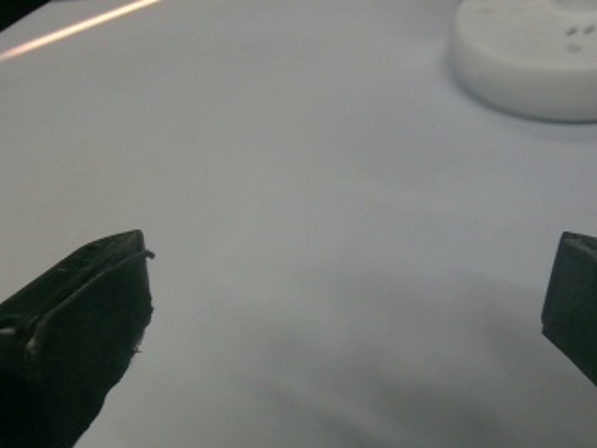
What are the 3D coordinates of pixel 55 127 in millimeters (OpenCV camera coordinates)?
(-189, -75, 316)

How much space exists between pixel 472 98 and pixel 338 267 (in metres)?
0.12

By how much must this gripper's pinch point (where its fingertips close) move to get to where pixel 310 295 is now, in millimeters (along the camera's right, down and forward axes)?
(-5, 22, 46)

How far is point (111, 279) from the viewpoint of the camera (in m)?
0.07

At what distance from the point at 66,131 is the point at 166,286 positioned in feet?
0.65

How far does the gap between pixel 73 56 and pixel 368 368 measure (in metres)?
0.43

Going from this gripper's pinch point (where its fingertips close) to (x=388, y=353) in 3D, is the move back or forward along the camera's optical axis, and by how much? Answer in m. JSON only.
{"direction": "forward", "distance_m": 0.023}

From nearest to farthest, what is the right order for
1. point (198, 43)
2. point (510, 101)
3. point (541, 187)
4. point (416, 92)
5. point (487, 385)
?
point (487, 385), point (541, 187), point (510, 101), point (416, 92), point (198, 43)

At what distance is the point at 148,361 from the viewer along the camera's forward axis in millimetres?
158

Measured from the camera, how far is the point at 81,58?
401 mm

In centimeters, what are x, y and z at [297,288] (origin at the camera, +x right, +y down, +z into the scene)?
(0.0, 2.6, 16.2)

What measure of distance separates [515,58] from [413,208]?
0.08m

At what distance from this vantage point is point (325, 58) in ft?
0.90

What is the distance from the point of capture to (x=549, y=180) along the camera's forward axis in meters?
0.16

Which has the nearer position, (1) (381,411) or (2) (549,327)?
(2) (549,327)

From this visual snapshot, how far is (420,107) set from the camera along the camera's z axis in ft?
0.70

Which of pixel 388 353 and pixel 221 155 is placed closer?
pixel 388 353

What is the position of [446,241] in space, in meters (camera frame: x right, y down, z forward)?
(0.058, 0.007, 0.157)

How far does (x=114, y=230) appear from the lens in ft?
0.71

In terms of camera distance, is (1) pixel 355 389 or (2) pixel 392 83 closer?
(1) pixel 355 389

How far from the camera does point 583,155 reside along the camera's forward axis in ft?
0.55

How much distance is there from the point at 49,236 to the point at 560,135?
0.27m

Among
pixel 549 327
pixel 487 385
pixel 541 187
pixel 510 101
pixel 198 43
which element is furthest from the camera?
pixel 198 43

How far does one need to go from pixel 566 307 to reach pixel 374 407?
68 millimetres

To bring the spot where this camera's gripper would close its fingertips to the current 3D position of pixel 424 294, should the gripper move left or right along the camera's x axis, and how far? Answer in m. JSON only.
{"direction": "right", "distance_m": 0.035}

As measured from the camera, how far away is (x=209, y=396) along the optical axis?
142 millimetres

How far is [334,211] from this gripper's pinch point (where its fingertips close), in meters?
0.07
